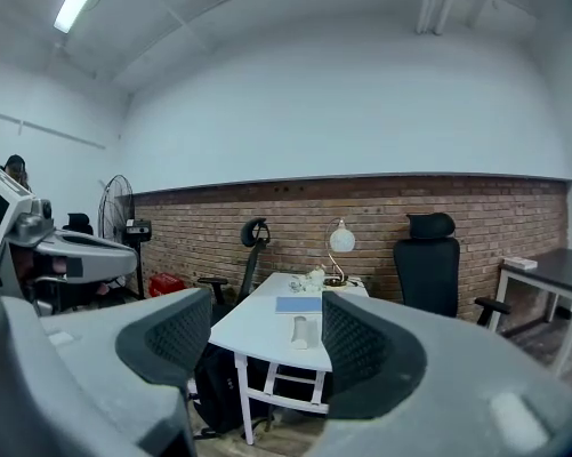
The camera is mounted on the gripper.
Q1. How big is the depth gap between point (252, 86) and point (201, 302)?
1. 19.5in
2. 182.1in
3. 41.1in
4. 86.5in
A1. 3

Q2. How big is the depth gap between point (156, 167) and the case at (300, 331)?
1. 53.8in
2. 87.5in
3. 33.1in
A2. 3

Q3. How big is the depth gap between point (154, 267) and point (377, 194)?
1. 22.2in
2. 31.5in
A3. 1

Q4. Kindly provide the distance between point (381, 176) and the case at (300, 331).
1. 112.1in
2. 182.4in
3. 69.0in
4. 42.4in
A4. 4

